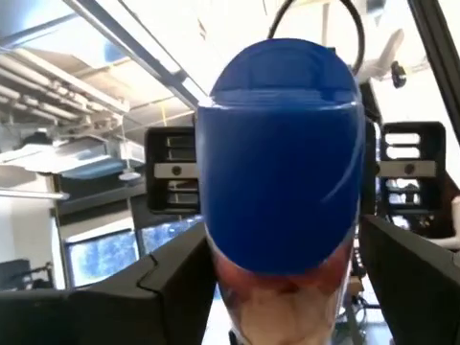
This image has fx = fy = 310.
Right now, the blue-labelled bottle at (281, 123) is 5.4 centimeters from the gripper tips.
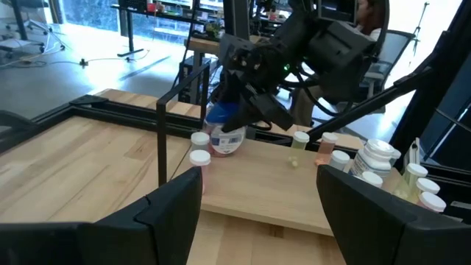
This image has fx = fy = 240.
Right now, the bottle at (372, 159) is 31.6 centimeters from the gripper tips.
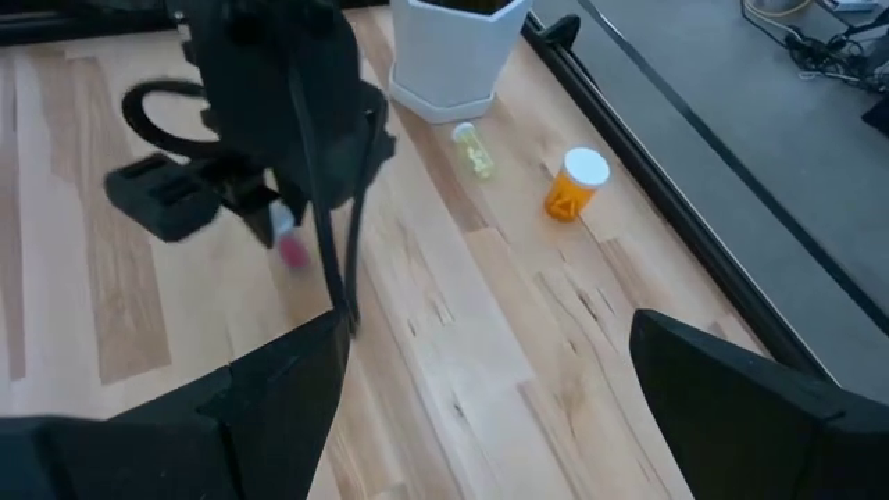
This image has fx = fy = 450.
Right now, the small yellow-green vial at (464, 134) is 40.4 centimeters from the gripper tips.
